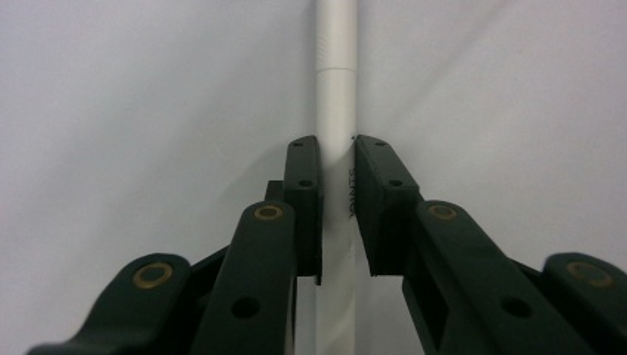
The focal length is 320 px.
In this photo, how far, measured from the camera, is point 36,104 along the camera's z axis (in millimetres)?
117

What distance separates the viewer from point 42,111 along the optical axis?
0.117 meters

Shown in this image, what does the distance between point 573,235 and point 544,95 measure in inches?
1.92

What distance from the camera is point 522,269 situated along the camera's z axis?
6.4 cm

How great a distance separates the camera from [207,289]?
0.223ft

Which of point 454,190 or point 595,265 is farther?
point 454,190

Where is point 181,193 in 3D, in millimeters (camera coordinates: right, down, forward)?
(-48, 5, 115)

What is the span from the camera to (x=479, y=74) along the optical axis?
4.21 inches

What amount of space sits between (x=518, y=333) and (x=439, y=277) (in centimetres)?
1.7

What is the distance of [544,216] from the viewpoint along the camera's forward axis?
4.27 inches

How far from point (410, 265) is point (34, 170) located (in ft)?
0.445

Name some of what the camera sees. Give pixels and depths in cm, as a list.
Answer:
- marker [336,111]: 9.0 cm

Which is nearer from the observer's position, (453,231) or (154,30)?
(453,231)

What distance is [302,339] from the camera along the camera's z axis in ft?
0.382

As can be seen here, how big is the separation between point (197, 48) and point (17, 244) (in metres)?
0.101

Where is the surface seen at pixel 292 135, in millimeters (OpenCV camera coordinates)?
(-7, -15, 112)

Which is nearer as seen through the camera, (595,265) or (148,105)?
(595,265)

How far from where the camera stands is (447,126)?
0.356 ft
